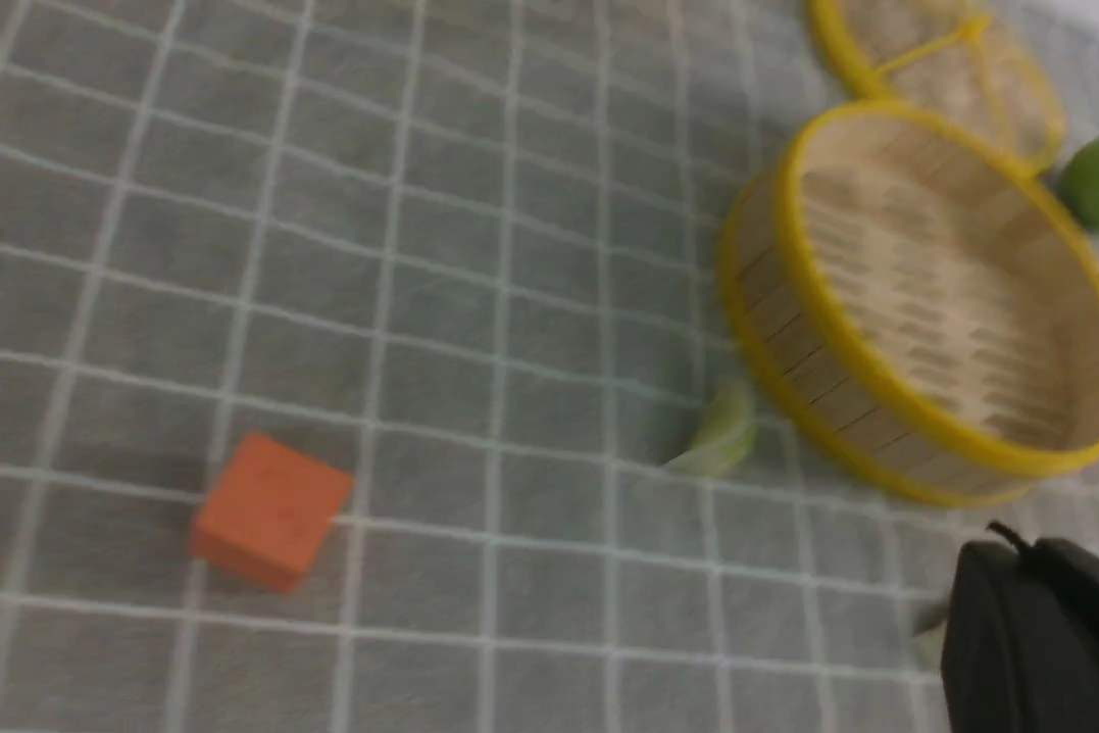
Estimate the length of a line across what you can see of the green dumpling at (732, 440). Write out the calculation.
Physical size ≈ 2.4 cm
Edge pixels: (703, 421), (749, 452)
Size in the image = √((749 − 703)² + (452 − 421)²) = 55 px
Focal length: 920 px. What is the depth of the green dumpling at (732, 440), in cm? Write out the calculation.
Distance from the camera = focal length × physical size ÷ size in the image = 920 × 2.4 ÷ 55 = 40.1 cm
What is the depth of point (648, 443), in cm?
37.8
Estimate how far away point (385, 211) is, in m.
0.369
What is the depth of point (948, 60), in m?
0.563
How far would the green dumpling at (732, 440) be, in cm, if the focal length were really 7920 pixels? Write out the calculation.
Distance from the camera = focal length × physical size ÷ size in the image = 7920 × 2.4 ÷ 55 = 345.6 cm
